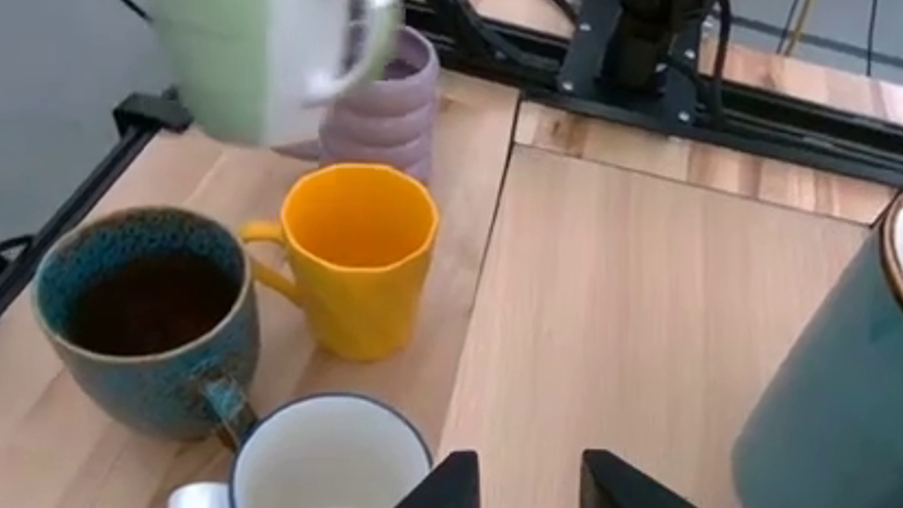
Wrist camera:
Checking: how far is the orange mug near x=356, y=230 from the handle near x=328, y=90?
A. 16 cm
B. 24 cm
A.
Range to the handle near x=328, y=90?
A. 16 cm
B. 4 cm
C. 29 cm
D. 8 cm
C.
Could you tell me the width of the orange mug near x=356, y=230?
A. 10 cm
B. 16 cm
A.
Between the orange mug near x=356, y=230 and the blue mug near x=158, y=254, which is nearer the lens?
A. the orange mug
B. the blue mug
B.
